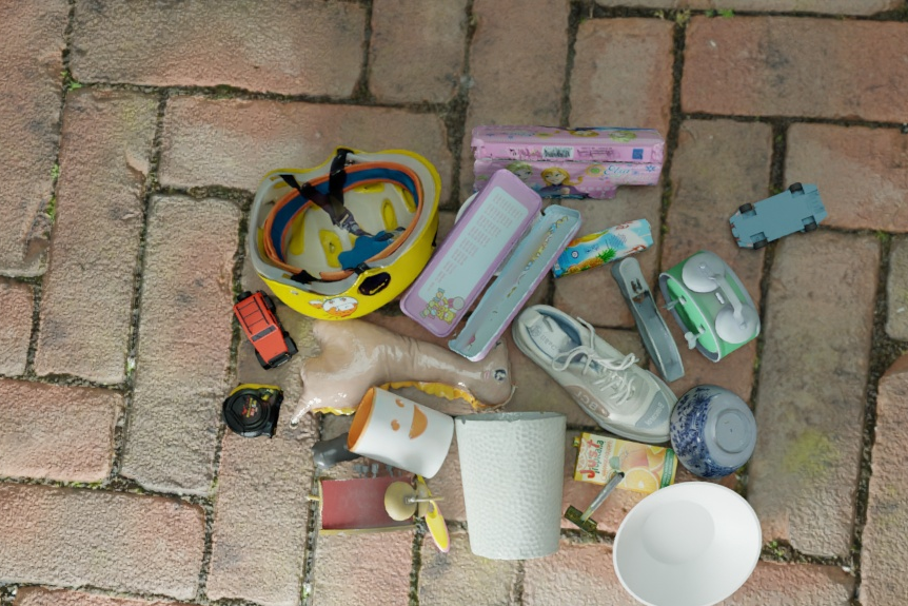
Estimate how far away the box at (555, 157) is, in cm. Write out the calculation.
Endpoints: (474, 159), (663, 164)
Real span: about 23.2 cm
Apparent span = sqrt((663 - 474)^2 + (164 - 159)^2) = 189 px
Focal length: about 970 px
Distance = focal length * real span / apparent span = 970 * 23.2 / 189 = 119.1 cm
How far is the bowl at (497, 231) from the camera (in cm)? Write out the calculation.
Endpoints: (514, 191), (462, 277)
Real span: about 12.5 cm
Apparent span = sqrt((514 - 462)^2 + (277 - 191)^2) = 100 px
Distance = focal length * real span / apparent span = 970 * 12.5 / 100 = 121.2 cm
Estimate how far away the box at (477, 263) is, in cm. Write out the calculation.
Endpoints: (538, 194), (436, 336)
Real span: about 20.7 cm
Apparent span = sqrt((538 - 436)^2 + (336 - 194)^2) = 175 px
Distance = focal length * real span / apparent span = 970 * 20.7 / 175 = 114.7 cm
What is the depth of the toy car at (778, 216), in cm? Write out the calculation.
Endpoints: (732, 234), (822, 200)
Real span: about 11.7 cm
Apparent span = sqrt((822 - 732)^2 + (234 - 200)^2) = 96 px
Distance = focal length * real span / apparent span = 970 * 11.7 / 96 = 118.2 cm
